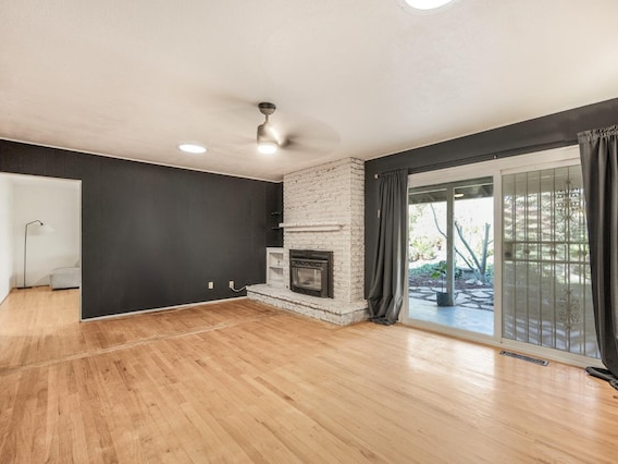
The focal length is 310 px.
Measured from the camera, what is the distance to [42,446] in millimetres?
1846

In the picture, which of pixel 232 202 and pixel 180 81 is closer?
pixel 180 81

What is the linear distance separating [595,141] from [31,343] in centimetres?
609

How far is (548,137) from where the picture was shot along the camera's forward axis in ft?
9.72

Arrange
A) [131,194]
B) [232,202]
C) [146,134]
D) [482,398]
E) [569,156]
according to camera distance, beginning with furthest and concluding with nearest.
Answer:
[232,202] > [131,194] > [146,134] > [569,156] > [482,398]

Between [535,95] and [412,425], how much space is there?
2.74 metres

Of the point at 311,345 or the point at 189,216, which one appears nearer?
the point at 311,345

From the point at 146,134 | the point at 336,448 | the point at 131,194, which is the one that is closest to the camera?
the point at 336,448

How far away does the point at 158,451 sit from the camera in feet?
5.85

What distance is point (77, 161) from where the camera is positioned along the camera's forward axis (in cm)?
444

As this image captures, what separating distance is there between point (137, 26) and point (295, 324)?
11.9ft

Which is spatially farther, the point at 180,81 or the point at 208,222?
the point at 208,222

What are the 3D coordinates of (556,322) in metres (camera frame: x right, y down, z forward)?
(2.44, 0.90, 3.00)

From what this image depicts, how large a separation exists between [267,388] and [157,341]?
72.5 inches

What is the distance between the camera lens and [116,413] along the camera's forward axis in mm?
2179

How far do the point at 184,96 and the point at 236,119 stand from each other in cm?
57

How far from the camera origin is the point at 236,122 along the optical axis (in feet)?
10.4

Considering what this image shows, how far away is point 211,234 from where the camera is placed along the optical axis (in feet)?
18.7

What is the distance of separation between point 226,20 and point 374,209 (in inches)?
133

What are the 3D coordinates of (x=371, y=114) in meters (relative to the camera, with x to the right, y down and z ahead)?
(0.61, -1.13, 2.98)

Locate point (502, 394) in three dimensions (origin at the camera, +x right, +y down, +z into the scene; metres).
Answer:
(1.49, 1.25, 2.35)

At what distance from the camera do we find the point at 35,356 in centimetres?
322

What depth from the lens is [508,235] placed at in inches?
131
